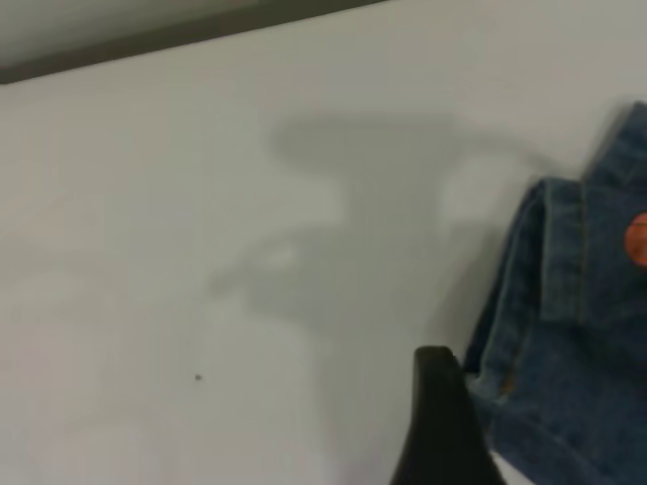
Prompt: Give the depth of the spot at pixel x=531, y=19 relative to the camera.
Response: 31.0 centimetres

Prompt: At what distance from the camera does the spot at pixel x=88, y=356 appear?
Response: 33.4 centimetres

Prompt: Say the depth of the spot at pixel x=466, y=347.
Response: 30.8 centimetres

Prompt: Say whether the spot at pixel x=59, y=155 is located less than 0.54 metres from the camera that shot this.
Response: yes

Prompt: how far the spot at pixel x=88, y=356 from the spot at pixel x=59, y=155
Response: 11.0 centimetres

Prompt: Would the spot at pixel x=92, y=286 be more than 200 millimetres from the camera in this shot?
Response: yes

